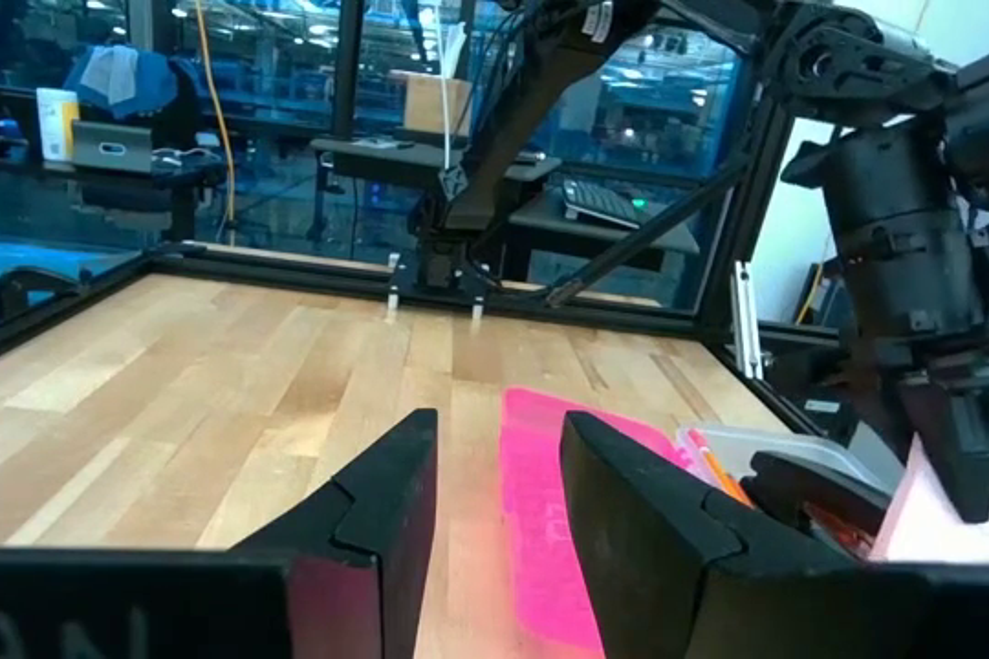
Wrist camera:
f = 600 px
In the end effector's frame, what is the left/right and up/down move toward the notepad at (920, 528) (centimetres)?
22.5 cm right / 13.5 cm down

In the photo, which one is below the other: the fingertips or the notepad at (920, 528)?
the notepad at (920, 528)

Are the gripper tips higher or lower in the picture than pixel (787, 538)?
higher

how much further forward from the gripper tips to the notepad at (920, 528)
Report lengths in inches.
about 5.8 in

